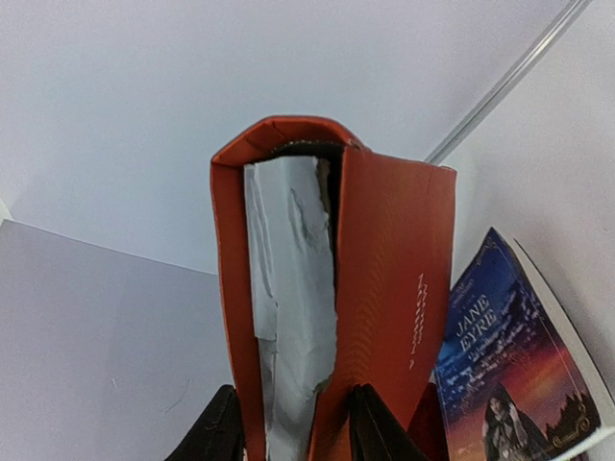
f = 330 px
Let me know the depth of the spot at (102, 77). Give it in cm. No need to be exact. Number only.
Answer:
40
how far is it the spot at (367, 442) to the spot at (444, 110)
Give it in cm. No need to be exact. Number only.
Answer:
47
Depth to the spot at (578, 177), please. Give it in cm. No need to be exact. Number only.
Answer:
22
